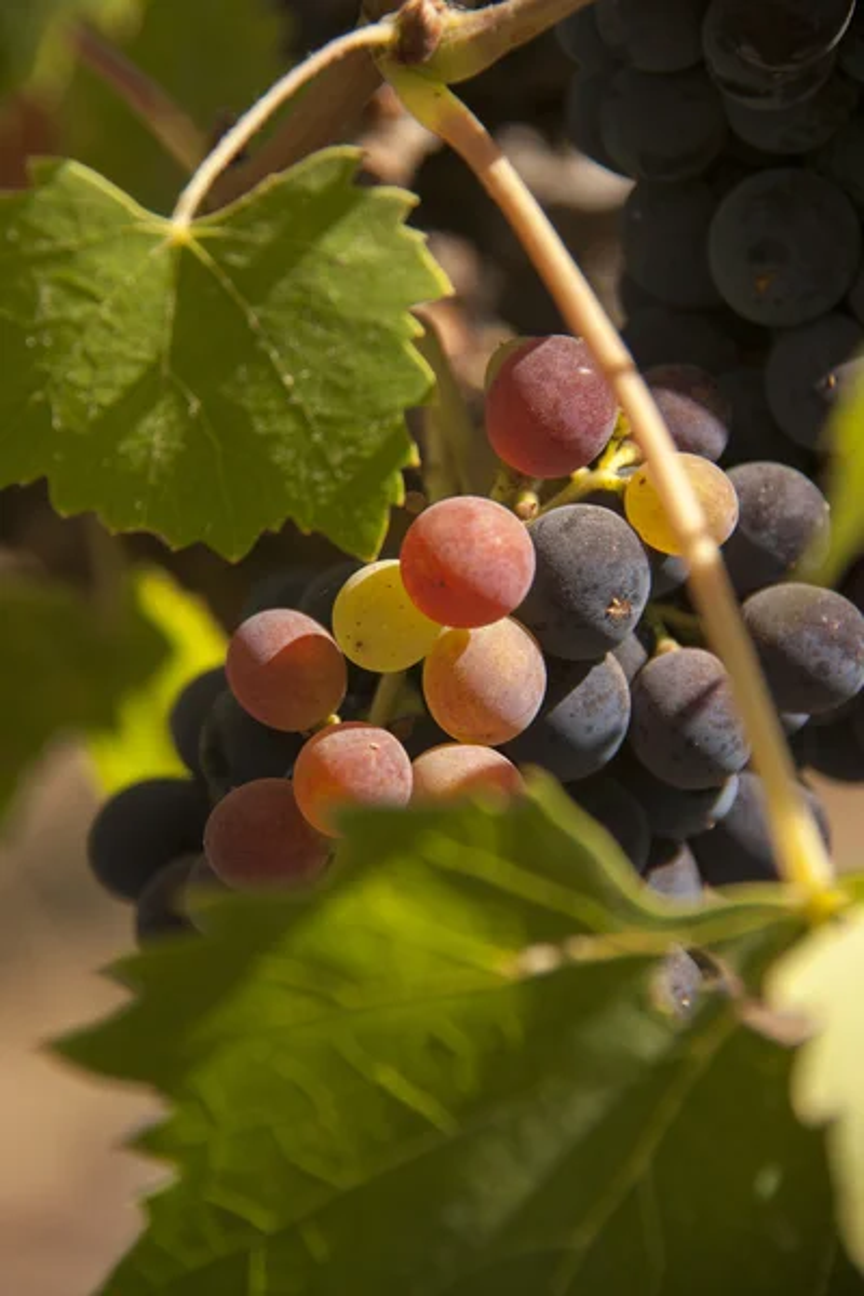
The picture puts the pink grape at <549, 407> at a depth of 27.5cm.
The direct distance between the green grape at <381, 621> and the single round grape at <584, 582> works out to 2.3cm.
The camera sees point <48, 361> at a depth of 28.4cm.
Looking at point <556, 1027> and the green grape at <381, 621>, the one further back is the green grape at <381, 621>.
From the lens, the single round grape at <584, 582> is about 27.4cm away.
